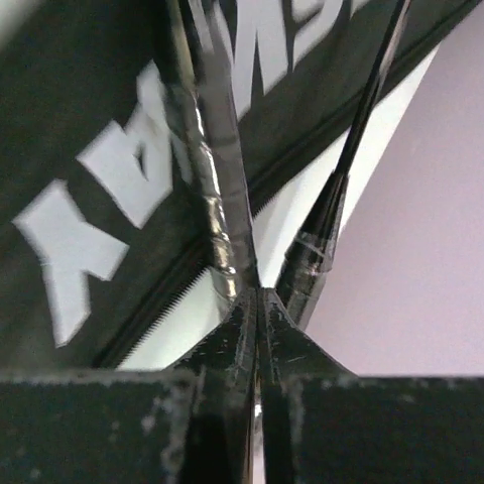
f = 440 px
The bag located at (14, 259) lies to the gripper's left.
